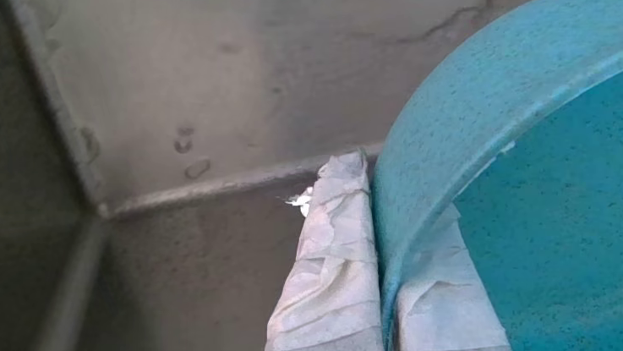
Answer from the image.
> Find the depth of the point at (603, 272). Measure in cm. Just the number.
18.3
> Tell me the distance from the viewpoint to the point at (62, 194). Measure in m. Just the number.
0.402
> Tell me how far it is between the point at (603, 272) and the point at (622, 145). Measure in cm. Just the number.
4.6
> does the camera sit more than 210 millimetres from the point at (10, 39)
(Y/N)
Y
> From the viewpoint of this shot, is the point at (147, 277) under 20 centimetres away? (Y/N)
N
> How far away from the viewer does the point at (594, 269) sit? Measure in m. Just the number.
0.183
